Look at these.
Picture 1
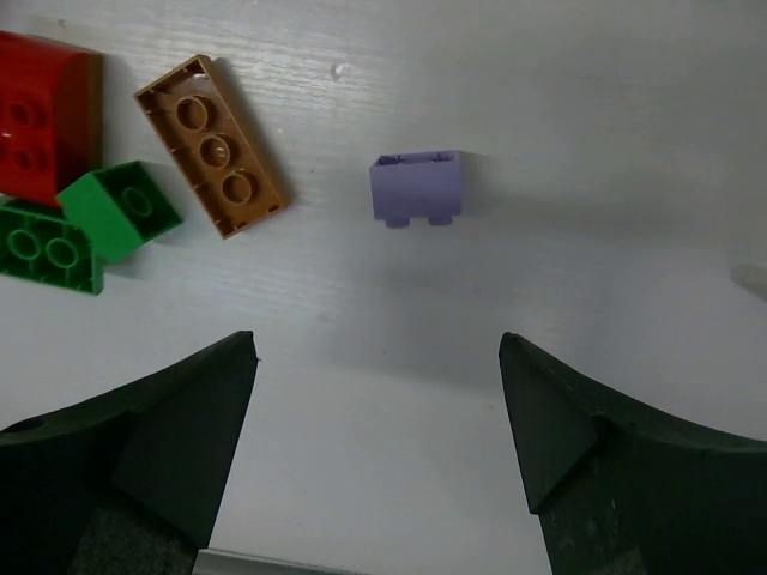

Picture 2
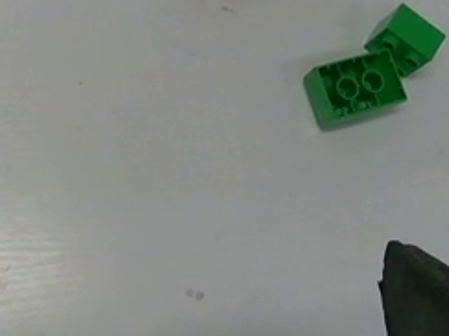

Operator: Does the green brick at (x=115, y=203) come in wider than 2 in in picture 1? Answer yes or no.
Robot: No
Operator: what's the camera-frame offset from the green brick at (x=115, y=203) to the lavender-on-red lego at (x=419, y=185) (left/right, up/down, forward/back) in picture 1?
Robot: Right 4.4 in, up 0.2 in, back 0.4 in
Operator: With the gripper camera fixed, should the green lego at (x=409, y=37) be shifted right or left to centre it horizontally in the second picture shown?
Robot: Left
